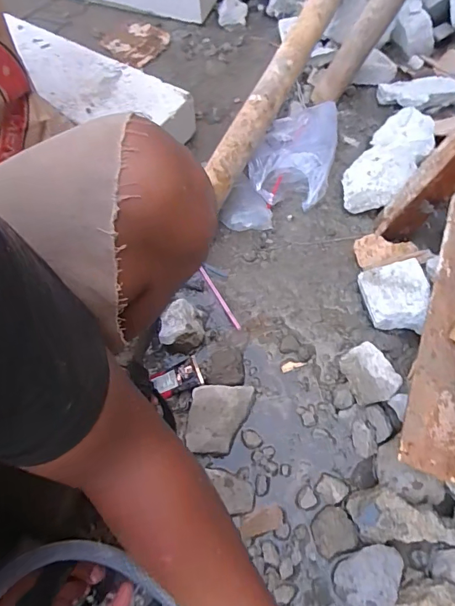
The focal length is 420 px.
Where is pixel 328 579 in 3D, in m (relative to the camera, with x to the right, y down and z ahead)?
(0.133, 0.364, 0.552)

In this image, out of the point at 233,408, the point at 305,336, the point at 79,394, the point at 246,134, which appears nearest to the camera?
the point at 79,394

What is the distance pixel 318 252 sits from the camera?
796 mm

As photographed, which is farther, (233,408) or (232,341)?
(232,341)

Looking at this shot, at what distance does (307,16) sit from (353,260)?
52.5cm

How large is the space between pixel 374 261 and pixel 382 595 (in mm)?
506

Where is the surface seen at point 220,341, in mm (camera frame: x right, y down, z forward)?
(-13, 67, 721)

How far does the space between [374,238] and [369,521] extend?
1.557 feet

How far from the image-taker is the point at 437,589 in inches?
20.17

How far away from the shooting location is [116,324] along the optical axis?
0.31 metres

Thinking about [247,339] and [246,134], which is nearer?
[247,339]

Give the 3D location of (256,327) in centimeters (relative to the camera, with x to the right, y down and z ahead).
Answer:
(5.0, 4.1, 72.0)

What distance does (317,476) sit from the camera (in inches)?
23.56

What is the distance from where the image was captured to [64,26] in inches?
48.51

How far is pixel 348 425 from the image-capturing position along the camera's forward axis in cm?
62.5

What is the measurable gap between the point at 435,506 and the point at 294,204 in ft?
1.90

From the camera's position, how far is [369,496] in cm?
55.8

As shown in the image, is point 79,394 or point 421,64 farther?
point 421,64

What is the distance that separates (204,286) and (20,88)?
443mm

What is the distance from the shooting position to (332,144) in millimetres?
836

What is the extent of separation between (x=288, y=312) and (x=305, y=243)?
0.16m

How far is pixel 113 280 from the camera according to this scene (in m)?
0.28

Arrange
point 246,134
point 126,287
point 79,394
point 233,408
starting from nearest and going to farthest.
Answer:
1. point 79,394
2. point 126,287
3. point 233,408
4. point 246,134
